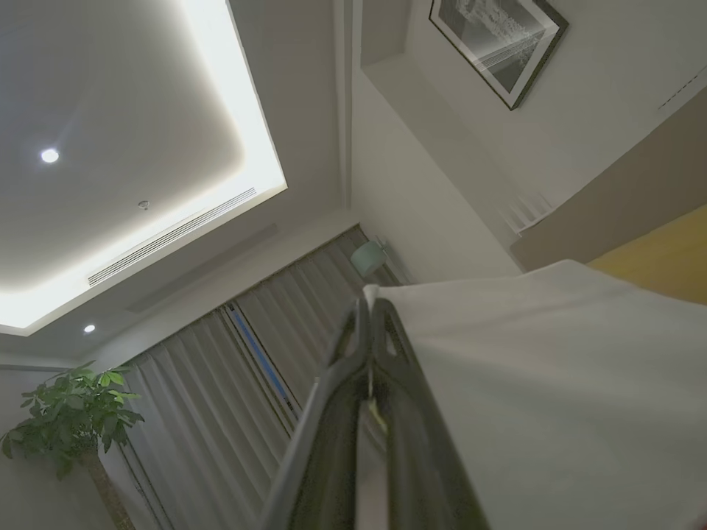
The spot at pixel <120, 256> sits 108 inches from the camera.
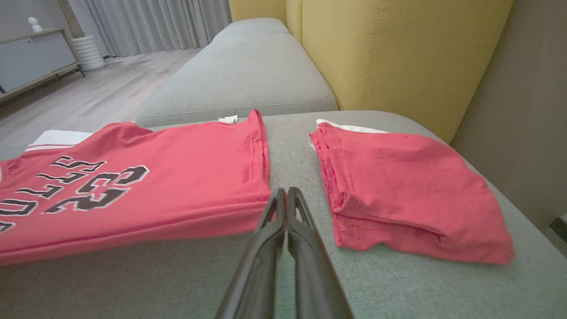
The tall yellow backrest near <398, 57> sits 17 inches from the camera.
